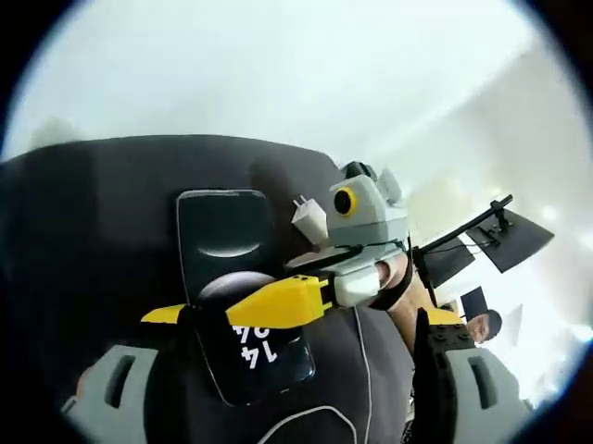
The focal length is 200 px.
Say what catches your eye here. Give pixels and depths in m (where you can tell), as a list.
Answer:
- charger (309, 217): 0.246 m
- black mat (82, 230)
- phone (232, 277)

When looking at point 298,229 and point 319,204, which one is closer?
point 298,229

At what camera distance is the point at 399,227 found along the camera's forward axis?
0.512ft

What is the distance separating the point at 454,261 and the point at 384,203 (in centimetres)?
79.6

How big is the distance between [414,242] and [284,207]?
7.435 feet

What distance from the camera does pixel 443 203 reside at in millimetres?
1787

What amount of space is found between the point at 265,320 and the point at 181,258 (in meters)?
0.07

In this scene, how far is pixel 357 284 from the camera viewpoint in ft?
0.36

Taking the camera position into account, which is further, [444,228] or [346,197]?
[444,228]

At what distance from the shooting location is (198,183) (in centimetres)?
16.3

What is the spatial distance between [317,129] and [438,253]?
31.73 inches

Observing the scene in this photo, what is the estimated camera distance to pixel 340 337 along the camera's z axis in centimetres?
21.8

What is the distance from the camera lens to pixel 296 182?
1.062ft

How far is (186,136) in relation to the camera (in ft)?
0.57

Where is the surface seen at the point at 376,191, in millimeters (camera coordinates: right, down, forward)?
(63, -25, 152)

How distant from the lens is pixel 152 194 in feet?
0.39

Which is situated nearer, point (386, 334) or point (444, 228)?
point (386, 334)

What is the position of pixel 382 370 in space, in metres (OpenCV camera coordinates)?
(0.148, 0.267, 0.254)
